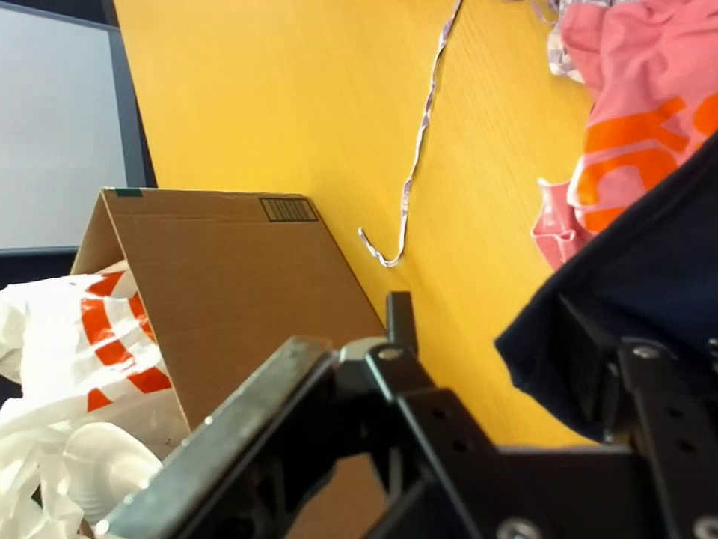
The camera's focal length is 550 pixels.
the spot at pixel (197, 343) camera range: 49.0cm.
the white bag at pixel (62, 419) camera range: 44.9cm.
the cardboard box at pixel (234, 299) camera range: 54.1cm.
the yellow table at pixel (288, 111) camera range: 76.3cm.
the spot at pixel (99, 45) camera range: 278.9cm.
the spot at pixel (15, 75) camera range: 244.2cm.
